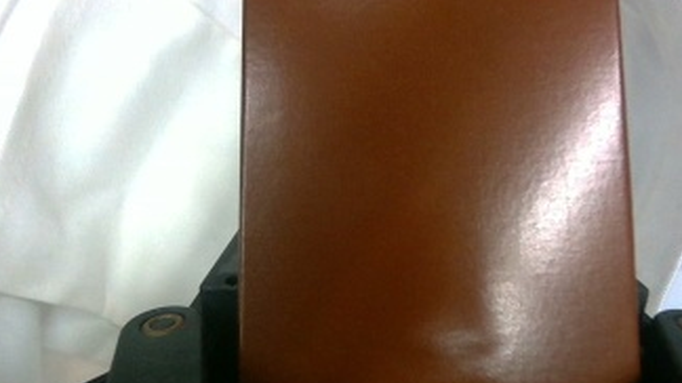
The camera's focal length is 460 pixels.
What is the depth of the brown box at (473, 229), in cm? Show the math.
Physical size ≈ 5.9 cm
Edge pixels: (243, 229), (630, 229)
Size in the image = 630 - 243 = 387 px
Distance = focal length × physical size / size in the image = 460 × 5.9 / 387 = 7.0 cm
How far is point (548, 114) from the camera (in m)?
0.070
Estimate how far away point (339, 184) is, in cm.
7.0
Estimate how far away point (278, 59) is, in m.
0.071
